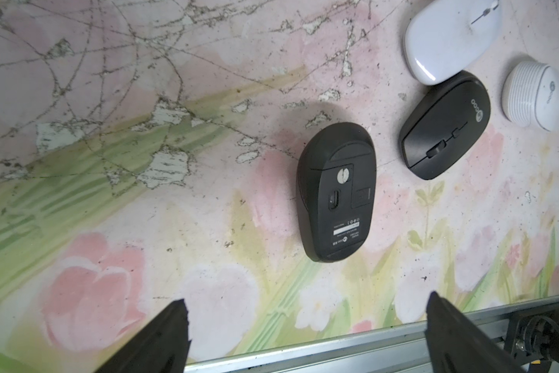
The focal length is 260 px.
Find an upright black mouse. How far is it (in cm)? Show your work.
Location: (444, 126)
Opposite edges: (408, 168), (480, 82)
Size in the image = √((480 − 408)² + (168 − 82)²) = 112 px
Physical size ≈ 8.8 cm
Distance from the camera = focal length × physical size / size in the image = 260 × 8.8 / 112 = 20.4 cm
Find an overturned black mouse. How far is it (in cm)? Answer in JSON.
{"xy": [333, 190], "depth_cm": 16.9}
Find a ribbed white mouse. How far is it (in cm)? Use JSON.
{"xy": [533, 96], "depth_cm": 25.0}
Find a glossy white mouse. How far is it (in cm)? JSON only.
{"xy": [450, 28], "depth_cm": 20.0}
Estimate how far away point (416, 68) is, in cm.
20.8
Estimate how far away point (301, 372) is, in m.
0.22
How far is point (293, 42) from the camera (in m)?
0.18
